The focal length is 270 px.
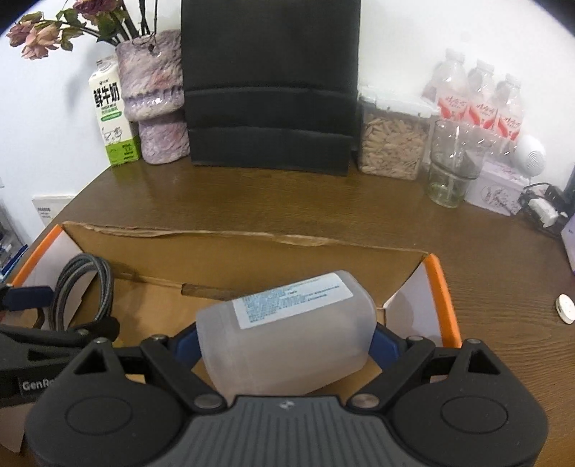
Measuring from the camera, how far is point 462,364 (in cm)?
6.8

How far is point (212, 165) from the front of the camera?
1.326 feet

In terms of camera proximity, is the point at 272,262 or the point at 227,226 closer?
the point at 272,262

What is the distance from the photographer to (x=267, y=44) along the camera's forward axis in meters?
0.264

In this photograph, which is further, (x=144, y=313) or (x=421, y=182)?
(x=421, y=182)

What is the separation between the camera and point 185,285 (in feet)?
0.747

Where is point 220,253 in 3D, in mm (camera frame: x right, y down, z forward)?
(-49, -5, 190)

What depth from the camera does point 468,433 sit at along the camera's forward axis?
3.8 cm

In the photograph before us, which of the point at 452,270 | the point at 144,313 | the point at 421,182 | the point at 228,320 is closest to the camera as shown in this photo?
the point at 228,320

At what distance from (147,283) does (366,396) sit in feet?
0.765

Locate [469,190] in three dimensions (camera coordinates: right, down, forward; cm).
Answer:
(27.5, -10.6, 32.9)

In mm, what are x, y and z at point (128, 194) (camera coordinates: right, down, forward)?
(-255, -104, 362)

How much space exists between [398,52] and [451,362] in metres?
0.459

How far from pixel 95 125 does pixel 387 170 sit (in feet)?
2.265

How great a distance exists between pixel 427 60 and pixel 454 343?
0.443 m

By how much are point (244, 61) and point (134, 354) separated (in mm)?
366

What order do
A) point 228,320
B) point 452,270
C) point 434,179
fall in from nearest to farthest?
1. point 228,320
2. point 452,270
3. point 434,179

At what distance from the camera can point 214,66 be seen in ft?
0.966

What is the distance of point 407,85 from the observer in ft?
1.145

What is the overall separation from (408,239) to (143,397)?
0.957 ft

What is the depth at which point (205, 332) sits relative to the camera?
10.4 centimetres

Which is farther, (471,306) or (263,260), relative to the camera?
(471,306)

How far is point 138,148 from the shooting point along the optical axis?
1.463 ft
